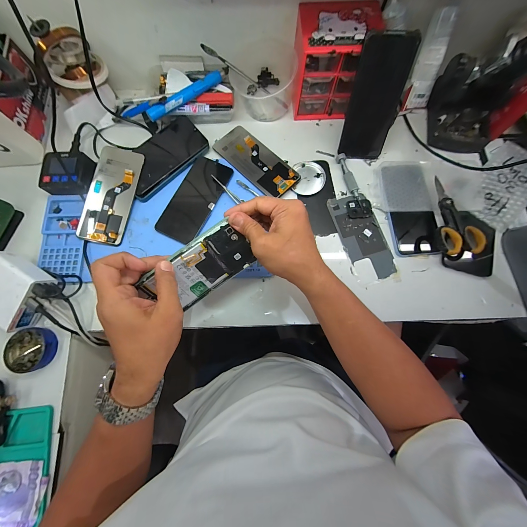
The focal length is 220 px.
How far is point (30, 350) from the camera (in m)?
0.331
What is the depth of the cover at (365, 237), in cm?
39.5
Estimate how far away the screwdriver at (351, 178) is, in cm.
41.2
